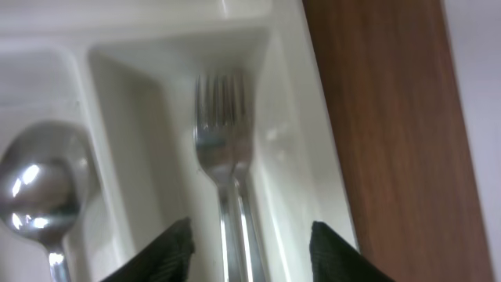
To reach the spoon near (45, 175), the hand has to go left.
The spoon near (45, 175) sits 14.8 centimeters from the camera.
